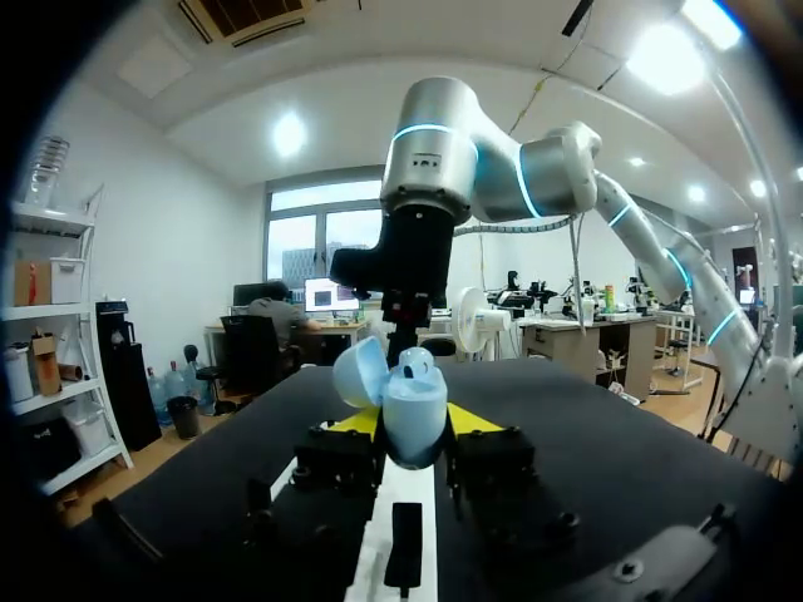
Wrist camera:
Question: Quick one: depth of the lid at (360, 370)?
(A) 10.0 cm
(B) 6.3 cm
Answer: (A) 10.0 cm

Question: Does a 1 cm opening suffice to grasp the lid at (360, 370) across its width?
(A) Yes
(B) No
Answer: (B) No

